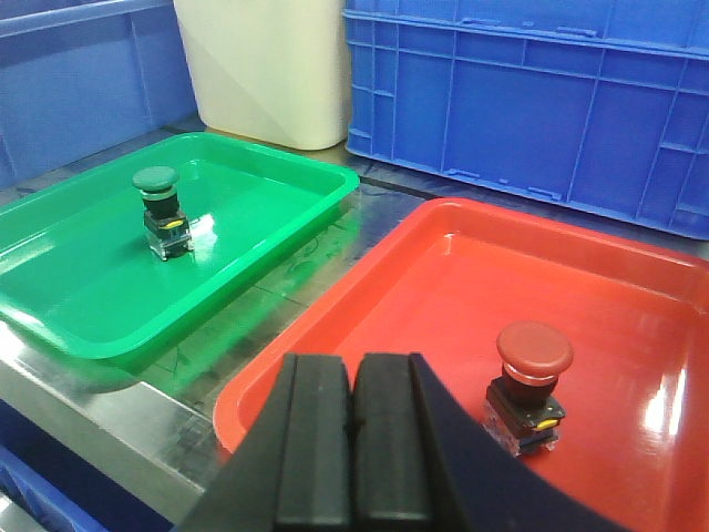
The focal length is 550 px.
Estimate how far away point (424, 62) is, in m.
0.575
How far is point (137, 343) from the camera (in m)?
0.361
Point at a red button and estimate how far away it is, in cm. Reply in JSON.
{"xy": [530, 346], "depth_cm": 28.8}
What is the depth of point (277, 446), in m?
0.089
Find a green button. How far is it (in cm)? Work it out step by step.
Location: (153, 177)
Endpoints: (133, 178), (177, 178)
Apparent size = 177 - 133 = 44 px
Physical size ≈ 3.6 cm
Depth = focal length × physical size / apparent size = 550 × 3.6 / 44 = 45.0 cm
